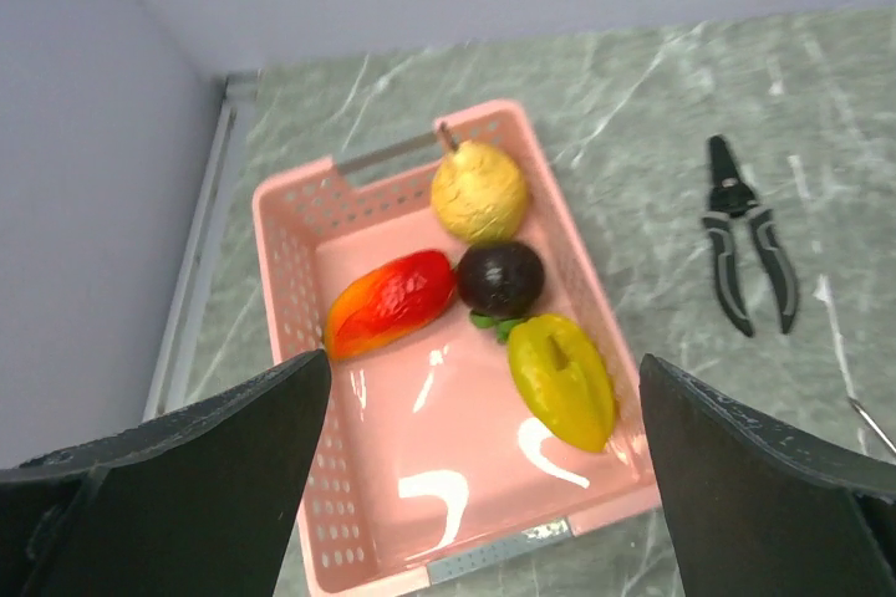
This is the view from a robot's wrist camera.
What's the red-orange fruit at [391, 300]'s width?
5.3 cm.
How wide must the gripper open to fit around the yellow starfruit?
6.0 cm.
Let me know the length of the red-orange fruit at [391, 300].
10.8 cm.
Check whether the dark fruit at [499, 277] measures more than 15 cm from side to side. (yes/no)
No.
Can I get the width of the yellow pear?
7.4 cm.
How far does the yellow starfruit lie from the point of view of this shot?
34.4 cm.
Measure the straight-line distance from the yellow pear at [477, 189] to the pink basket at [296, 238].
15.7 cm.
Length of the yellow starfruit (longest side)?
9.8 cm.
